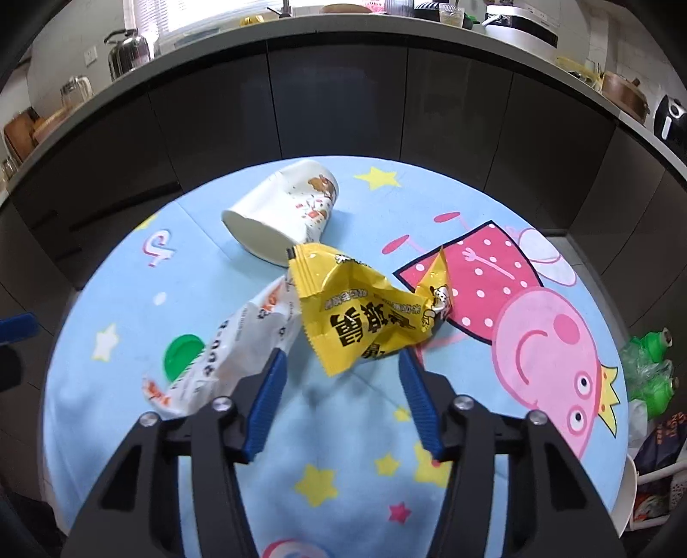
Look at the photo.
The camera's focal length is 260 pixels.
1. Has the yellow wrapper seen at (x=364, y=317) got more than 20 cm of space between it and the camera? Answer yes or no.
no
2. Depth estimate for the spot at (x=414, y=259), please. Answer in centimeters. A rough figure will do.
about 20 cm
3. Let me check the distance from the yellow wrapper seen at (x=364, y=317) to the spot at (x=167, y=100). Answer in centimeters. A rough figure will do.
about 76 cm
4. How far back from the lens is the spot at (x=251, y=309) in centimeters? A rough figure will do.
about 13 cm
